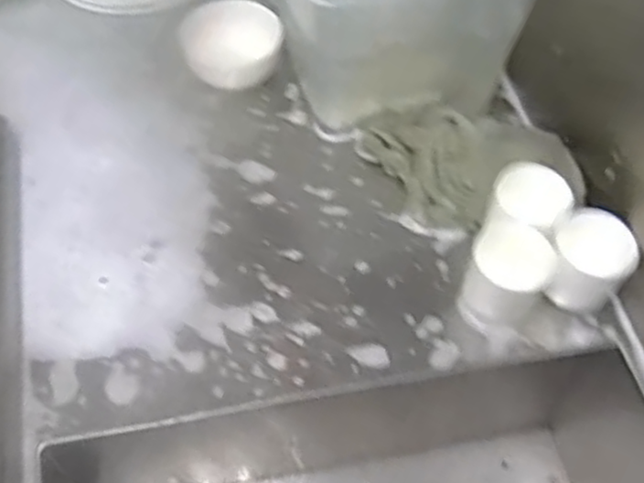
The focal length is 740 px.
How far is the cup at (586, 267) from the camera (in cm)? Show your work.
Opposite edges: (592, 207), (592, 314)
Real size ≈ 9.3 cm
Apparent size = 314 - 207 = 107 px
Distance from the camera = focal length · real size / apparent size = 740 · 9.3 / 107 = 64.3 cm
